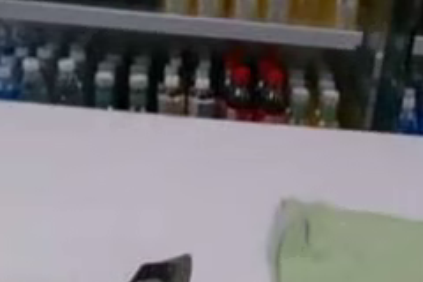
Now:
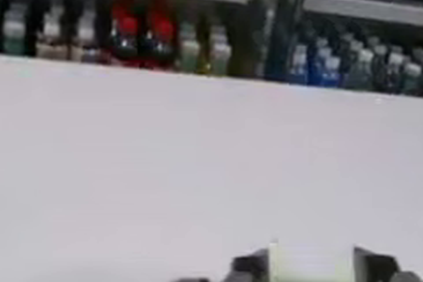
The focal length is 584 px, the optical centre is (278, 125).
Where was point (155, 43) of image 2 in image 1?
[267, 91]
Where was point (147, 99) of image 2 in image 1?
[269, 150]
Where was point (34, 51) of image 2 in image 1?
[155, 102]
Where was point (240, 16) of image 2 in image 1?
[348, 62]
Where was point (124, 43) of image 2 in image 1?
[237, 91]
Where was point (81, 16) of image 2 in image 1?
[198, 67]
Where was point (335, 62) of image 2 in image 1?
out of view
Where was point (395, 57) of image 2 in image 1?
out of view
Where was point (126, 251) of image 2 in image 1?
out of view
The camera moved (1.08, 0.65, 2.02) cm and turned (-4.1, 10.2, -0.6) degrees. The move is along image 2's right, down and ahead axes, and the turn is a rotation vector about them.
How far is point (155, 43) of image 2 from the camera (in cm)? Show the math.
In image 1: (267, 91)
Lens distortion: small
Corrected for the turn = (267, 91) rotated by (4.1, -10.2, 0.6) degrees = (162, 47)
Shift in x = 162 - 155 = 7 px, too small to triangulate
Estimated depth: about 125.3 cm
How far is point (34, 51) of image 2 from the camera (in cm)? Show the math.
In image 1: (155, 102)
Lens distortion: small
Corrected for the turn = (155, 102) rotated by (4.1, -10.2, 0.6) degrees = (40, 55)
Shift in x = 40 - 34 = 6 px, too small to triangulate
Estimated depth: about 122.8 cm
